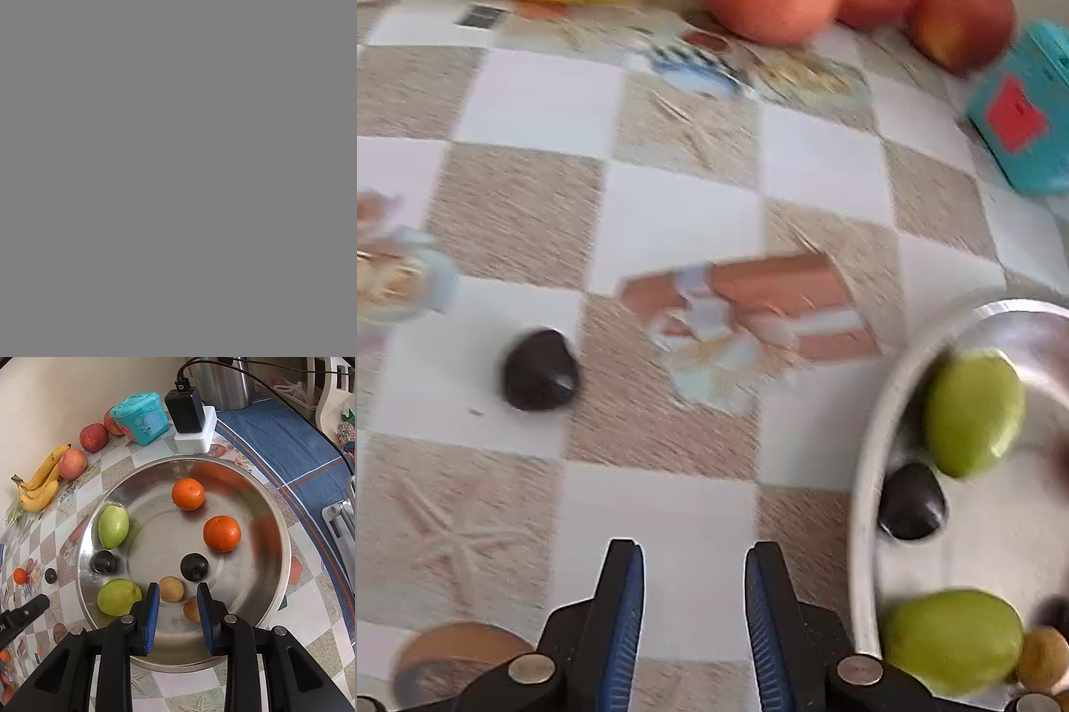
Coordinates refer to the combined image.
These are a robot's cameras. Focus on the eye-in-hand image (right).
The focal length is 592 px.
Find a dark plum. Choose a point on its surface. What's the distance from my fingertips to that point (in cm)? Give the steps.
Where the fingertips would meet: at (687, 555), depth ~ 13.1 cm
Dark plum: at (539, 369), depth ~ 17.5 cm
Forward = object depth - fingertip depth = 17.5 - 13.1 = 4.4 cm
Right of the fingertips ~ -4.5 cm
Down from the fingertips ~ -4.5 cm
Straight-line distance = sqrt(forward**2 + right**2 + down**2) = sqrt(4.4**2 + (-4.5)**2 + (-4.5)**2) = 7.7 cm
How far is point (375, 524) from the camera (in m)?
0.163
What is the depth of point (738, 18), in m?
0.255
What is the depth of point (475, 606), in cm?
16.4
